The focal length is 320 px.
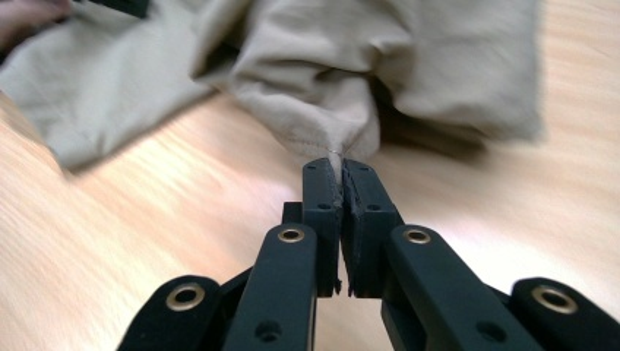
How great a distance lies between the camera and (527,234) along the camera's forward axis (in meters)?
0.154

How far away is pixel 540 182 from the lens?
16.9cm

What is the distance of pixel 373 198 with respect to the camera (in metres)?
0.085

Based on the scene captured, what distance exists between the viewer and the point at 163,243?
16.6 cm

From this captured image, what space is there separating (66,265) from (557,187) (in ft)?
0.852

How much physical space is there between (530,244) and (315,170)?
0.119 metres

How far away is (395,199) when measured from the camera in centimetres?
17.4

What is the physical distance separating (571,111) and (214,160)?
22.2 centimetres

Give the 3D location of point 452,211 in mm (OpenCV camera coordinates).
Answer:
(76, 19, 169)

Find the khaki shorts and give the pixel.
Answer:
(380, 66)

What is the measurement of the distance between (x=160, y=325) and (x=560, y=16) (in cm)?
33.2

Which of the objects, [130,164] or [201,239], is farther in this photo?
[130,164]

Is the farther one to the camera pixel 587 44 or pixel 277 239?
pixel 587 44

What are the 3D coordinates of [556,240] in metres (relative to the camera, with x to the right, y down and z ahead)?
(0.117, 0.031, 0.150)

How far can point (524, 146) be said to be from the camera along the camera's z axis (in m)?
0.184

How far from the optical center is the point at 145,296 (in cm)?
15.1

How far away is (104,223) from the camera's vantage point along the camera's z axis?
0.579ft

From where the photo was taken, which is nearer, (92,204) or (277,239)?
(277,239)
